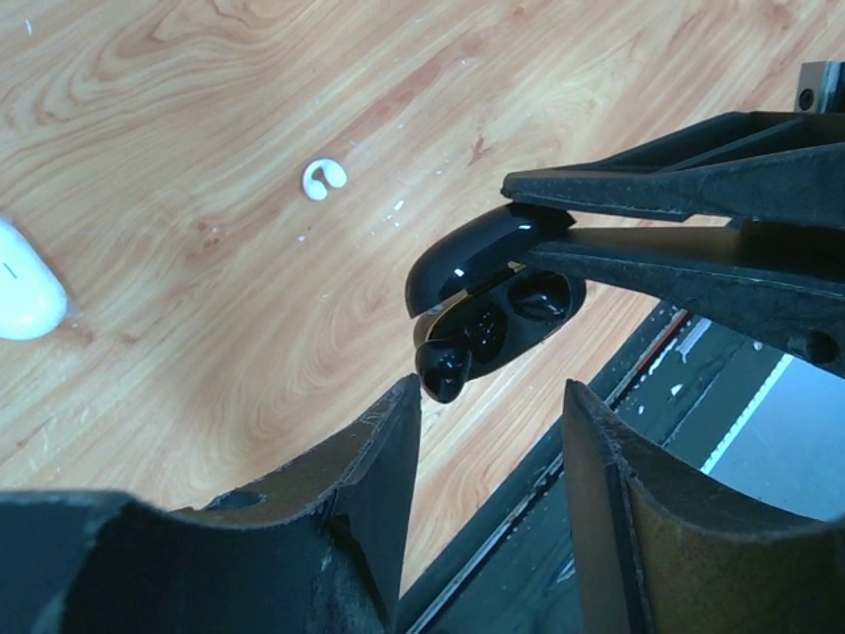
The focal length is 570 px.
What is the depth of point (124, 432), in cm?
33.5
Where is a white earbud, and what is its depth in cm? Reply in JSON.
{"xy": [316, 192], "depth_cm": 36.8}
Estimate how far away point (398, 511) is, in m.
0.110
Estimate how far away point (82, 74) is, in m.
0.314
